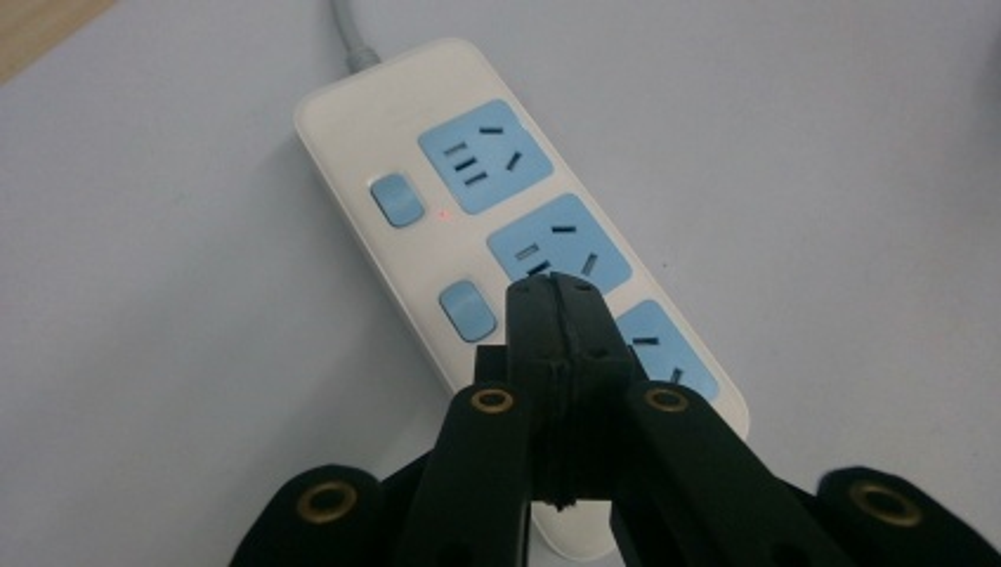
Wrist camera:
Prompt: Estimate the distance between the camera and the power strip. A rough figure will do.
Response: Close to 6 inches.

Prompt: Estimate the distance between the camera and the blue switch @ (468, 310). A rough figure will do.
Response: Estimated at 6 inches.

